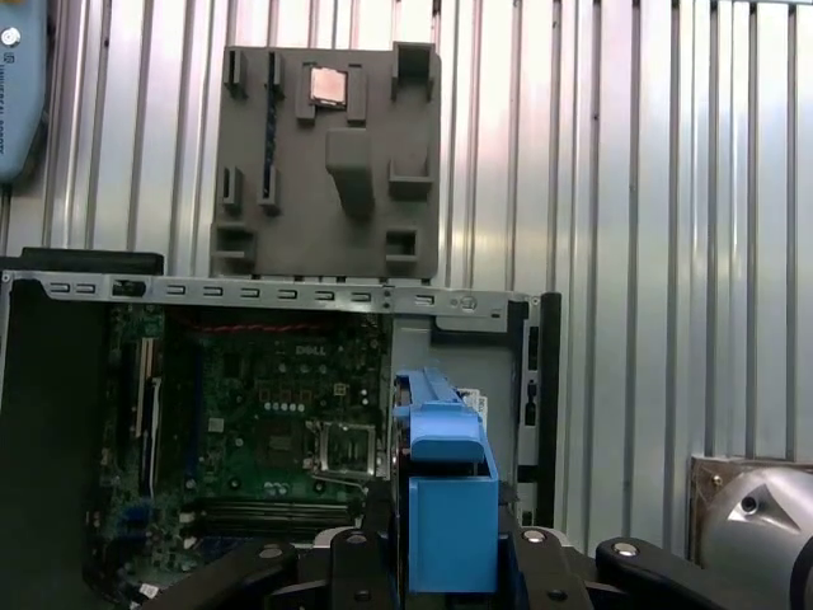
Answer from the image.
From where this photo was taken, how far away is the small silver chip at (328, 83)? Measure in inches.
18.3 inches
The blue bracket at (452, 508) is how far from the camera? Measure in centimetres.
11.7 centimetres
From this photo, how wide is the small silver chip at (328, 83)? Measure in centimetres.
3.3 centimetres
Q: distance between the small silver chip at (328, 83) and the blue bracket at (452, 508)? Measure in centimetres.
44.1 centimetres
